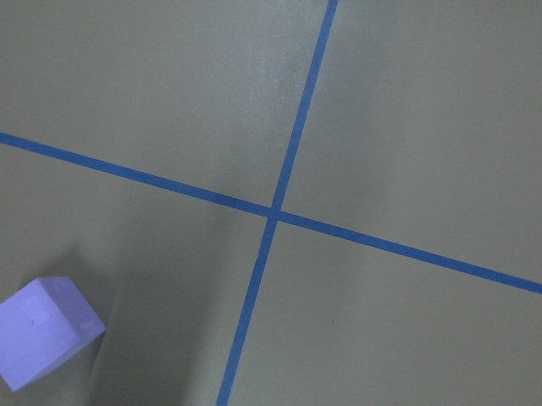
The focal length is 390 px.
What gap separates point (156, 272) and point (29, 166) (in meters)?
0.160

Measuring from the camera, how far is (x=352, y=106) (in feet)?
1.326

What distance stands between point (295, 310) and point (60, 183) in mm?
255

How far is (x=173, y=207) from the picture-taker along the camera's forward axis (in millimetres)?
377

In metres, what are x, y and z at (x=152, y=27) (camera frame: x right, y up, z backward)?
(-0.122, 0.180, -0.403)

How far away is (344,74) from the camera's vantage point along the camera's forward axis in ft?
1.340

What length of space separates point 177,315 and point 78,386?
0.347 feet

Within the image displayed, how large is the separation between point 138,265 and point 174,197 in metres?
0.072

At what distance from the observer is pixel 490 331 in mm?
379

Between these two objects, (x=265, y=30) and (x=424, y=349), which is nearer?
(x=424, y=349)

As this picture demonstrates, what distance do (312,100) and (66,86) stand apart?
0.247 meters

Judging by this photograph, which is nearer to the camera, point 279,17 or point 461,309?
point 461,309

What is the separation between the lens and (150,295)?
0.364 m

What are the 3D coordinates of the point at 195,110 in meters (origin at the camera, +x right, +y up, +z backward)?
(-0.076, 0.092, -0.393)

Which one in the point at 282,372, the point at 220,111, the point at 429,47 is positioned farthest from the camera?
the point at 429,47

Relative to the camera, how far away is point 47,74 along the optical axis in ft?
1.274

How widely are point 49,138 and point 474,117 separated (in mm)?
432

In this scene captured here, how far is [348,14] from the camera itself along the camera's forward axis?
419 mm

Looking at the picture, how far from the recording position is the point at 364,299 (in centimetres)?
37.6

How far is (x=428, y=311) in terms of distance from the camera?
378 millimetres

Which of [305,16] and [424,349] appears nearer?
[424,349]

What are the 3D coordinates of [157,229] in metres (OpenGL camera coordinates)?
(-0.108, -0.027, -0.373)

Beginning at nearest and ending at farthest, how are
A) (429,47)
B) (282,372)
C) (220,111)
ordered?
(282,372) → (220,111) → (429,47)
